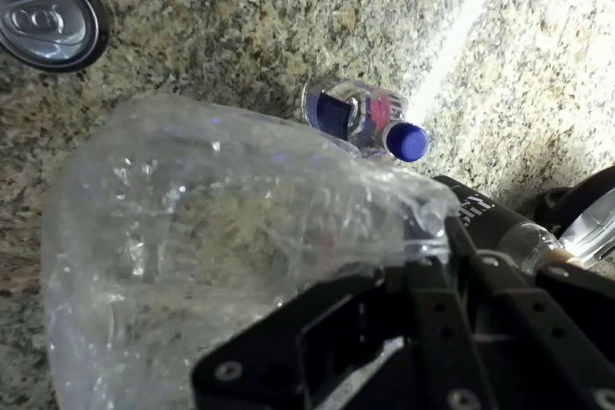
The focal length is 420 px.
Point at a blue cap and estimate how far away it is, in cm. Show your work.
Pixel: (406, 137)
Endpoints: (386, 134), (426, 149)
Size in the image = √((426 − 386)² + (149 − 134)²) = 43 px
True size ≈ 3.5 cm
Depth = focal length × true size / size in the image = 420 × 3.5 / 43 = 34.2 cm
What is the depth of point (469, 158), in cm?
60.9
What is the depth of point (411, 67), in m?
0.510
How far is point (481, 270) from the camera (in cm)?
12.4
